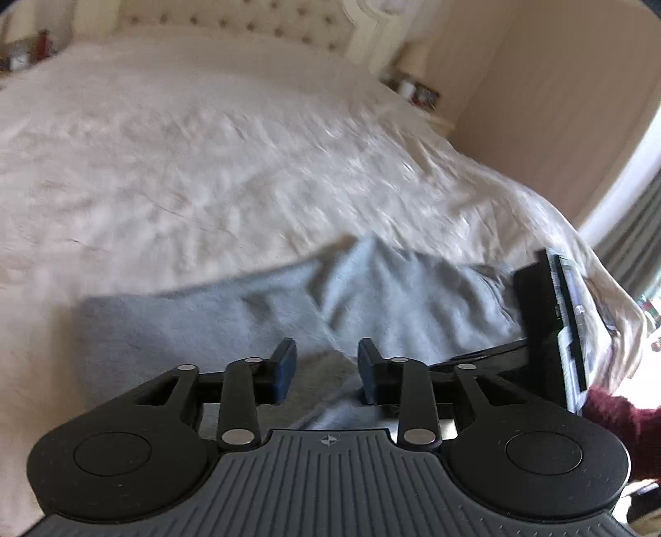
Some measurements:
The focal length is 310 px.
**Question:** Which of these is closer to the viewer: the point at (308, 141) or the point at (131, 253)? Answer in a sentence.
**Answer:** I'd say the point at (131, 253).

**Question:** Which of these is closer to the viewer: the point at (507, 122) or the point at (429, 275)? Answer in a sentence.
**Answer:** I'd say the point at (429, 275).

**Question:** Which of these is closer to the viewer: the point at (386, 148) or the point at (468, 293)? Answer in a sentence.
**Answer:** I'd say the point at (468, 293).

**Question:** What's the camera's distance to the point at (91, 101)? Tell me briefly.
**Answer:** Close to 17.0 inches.

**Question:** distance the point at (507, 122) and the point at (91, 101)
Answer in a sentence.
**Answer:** I get 77.2 inches.

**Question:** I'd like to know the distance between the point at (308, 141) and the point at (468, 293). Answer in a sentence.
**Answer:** That's roughly 17.2 inches.

